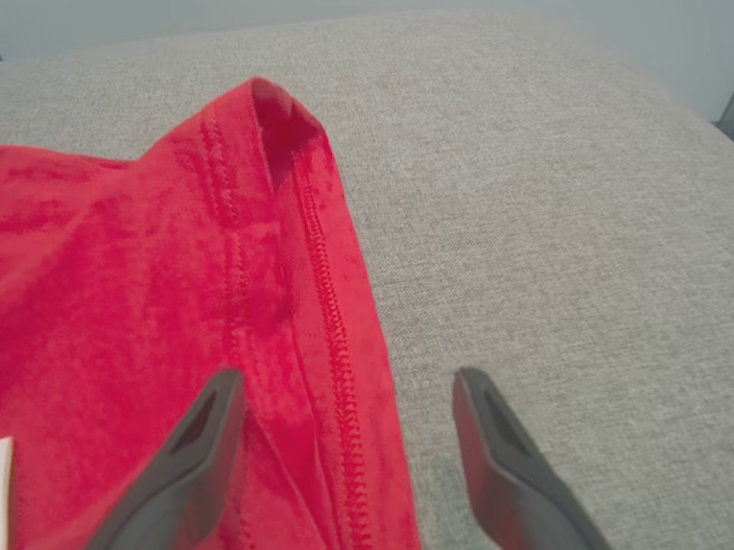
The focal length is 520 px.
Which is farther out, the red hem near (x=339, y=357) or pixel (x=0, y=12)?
Pixel (x=0, y=12) is further.
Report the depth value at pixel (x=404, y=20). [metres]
It's roughly 0.340m from the lens.
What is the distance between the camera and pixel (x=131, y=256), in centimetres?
Depth: 14.0cm.
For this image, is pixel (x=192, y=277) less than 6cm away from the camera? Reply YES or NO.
NO.
